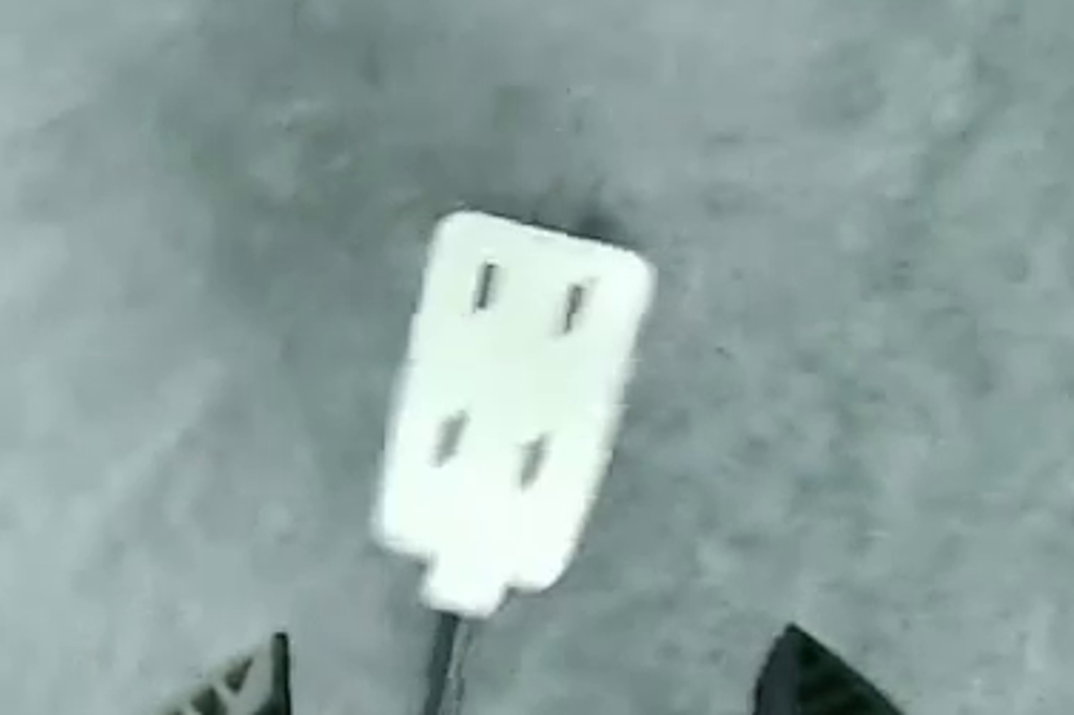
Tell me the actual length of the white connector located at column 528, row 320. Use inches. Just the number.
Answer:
2.3
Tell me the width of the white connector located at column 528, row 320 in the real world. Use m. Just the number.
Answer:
0.032
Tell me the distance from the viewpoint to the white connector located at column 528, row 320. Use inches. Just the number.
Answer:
7.1
